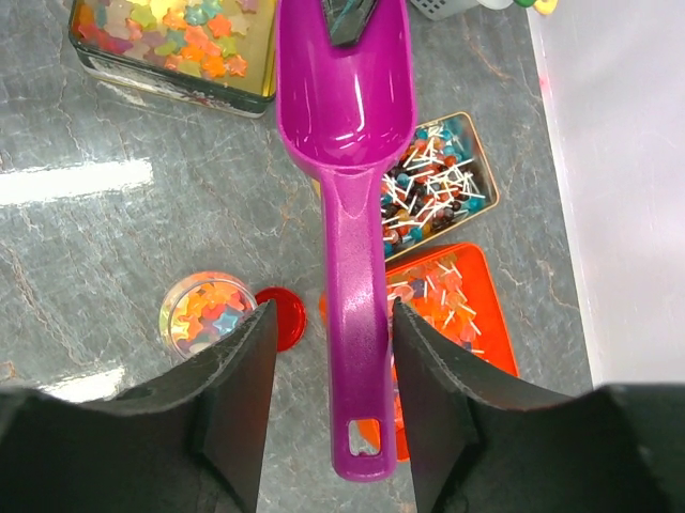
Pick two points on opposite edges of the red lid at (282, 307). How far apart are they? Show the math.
Actual span: about 6.0 cm
Edges: (273, 287), (297, 341)
Span in the image = sqrt((297 - 273)^2 + (341 - 287)^2) = 59 px
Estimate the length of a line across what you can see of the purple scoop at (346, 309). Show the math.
Actual span: about 18.4 cm
Edges: (346, 48), (346, 478)
Span in the image = 478 - 48 = 430 px
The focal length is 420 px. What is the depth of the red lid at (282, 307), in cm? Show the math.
Depth = focal length * actual span / span in the image = 420 * 6.0 / 59 = 42.7 cm
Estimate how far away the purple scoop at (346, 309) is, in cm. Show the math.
Depth = focal length * actual span / span in the image = 420 * 18.4 / 430 = 18.0 cm
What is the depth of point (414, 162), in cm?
48.2
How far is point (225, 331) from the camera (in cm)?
37.4
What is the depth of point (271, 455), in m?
0.421
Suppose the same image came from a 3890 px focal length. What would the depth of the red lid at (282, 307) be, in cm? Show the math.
Depth = focal length * actual span / span in the image = 3890 * 6.0 / 59 = 395.6 cm
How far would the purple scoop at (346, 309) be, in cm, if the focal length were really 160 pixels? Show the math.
Depth = focal length * actual span / span in the image = 160 * 18.4 / 430 = 6.8 cm
